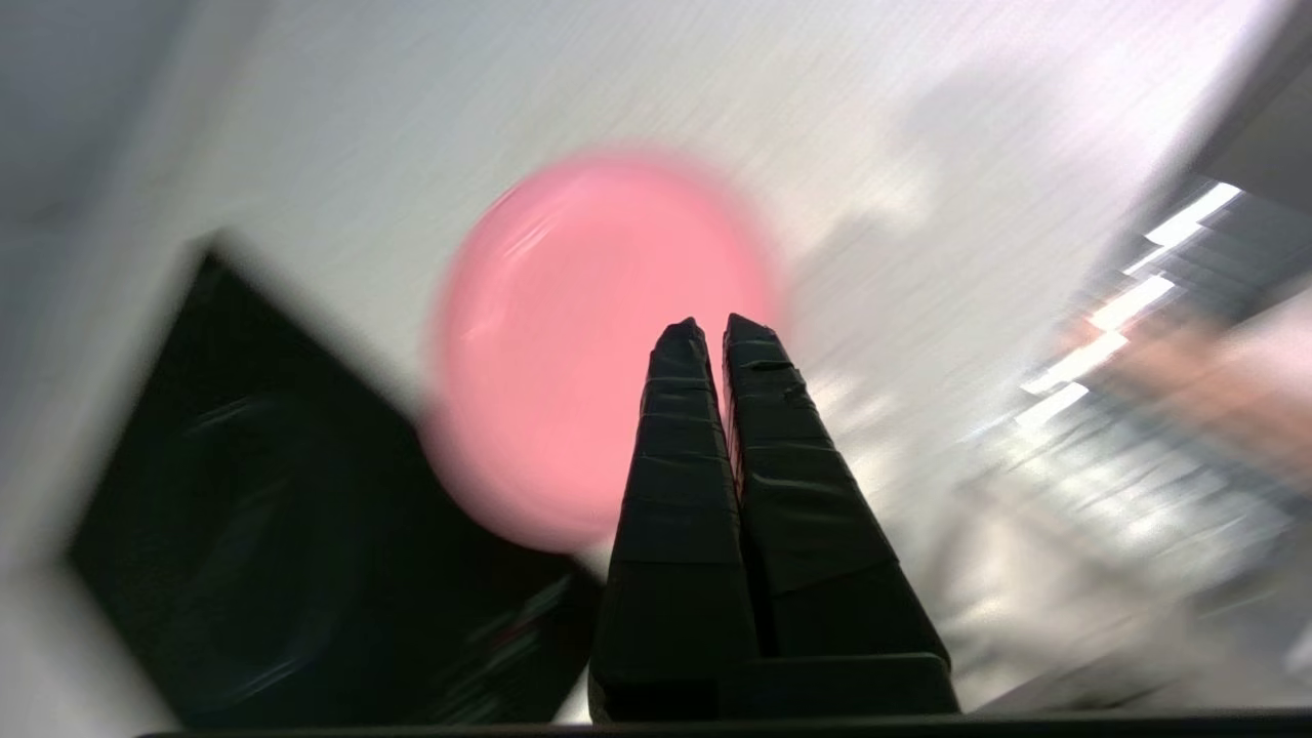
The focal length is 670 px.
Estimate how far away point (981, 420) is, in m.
0.279
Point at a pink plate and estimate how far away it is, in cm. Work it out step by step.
Location: (612, 249)
Edges: (453, 495), (704, 174)
Span in pixels = sqrt((704 - 453)**2 + (495 - 174)**2) = 407 px
Physical span ~ 22.1 cm
Distance = focal length * physical span / span in pixels = 670 * 22.1 / 407 = 36.4 cm
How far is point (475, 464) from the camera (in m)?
0.370
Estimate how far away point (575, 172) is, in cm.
36.0
